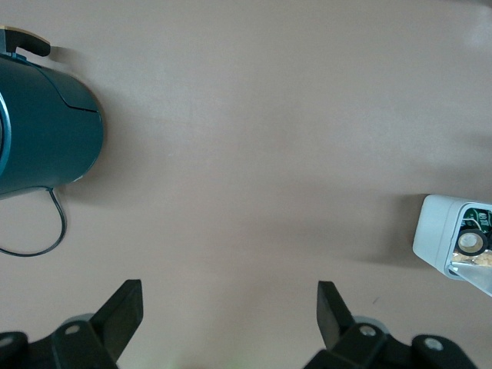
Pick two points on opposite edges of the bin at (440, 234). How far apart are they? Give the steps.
True size ≈ 15.0 cm
Opposite edges: (450, 278), (464, 199)
Apparent size = sqrt((464 - 450)^2 + (278 - 199)^2) = 80 px
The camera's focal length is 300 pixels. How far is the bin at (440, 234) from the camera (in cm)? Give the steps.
Distance = focal length * true size / apparent size = 300 * 15.0 / 80 = 56.2 cm
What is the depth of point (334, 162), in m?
0.636
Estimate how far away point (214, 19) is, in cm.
58.4
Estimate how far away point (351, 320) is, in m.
0.114
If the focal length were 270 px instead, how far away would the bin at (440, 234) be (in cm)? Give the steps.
Distance = focal length * true size / apparent size = 270 * 15.0 / 80 = 50.6 cm
